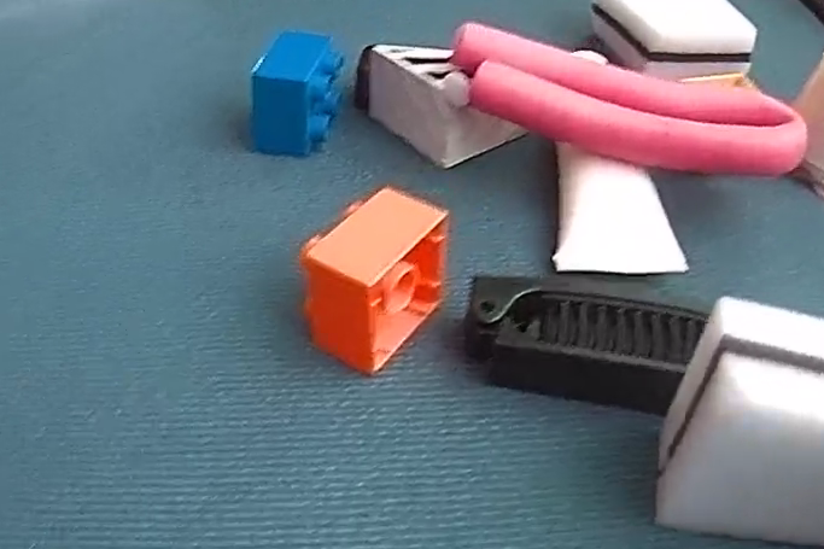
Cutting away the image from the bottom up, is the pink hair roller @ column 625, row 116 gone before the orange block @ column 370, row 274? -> No
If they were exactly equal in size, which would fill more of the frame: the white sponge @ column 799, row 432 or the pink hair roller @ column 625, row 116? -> The white sponge
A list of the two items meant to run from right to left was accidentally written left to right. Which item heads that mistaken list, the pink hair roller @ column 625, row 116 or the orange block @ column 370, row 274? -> The orange block
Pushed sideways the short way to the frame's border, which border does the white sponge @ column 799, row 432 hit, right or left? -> Right
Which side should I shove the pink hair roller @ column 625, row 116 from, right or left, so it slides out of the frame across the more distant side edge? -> Right
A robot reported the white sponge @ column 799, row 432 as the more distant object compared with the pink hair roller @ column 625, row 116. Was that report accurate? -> No
